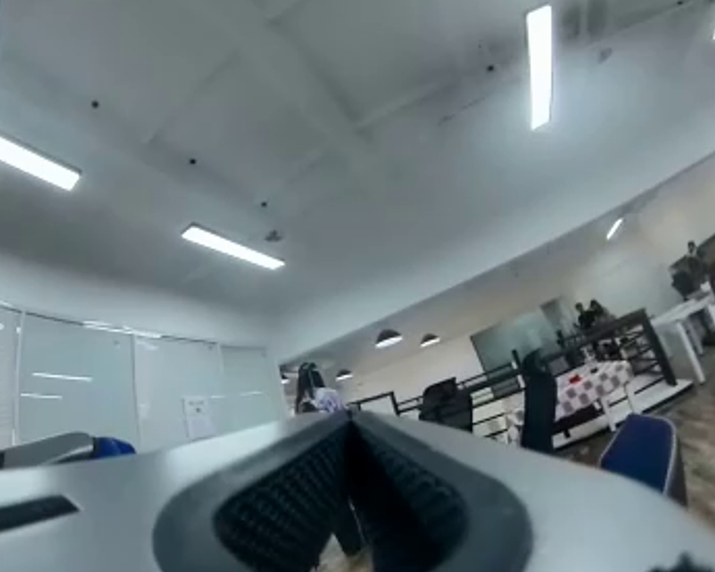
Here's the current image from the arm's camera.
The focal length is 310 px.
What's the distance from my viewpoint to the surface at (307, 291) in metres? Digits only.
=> 4.63
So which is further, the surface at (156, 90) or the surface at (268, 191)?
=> surface at (268, 191)
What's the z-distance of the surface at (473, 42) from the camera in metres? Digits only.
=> 2.31
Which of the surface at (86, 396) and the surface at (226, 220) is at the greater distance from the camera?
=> surface at (226, 220)
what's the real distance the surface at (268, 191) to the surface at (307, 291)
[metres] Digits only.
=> 1.68
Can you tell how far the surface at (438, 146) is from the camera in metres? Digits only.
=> 3.56
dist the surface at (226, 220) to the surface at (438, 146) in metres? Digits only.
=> 2.77
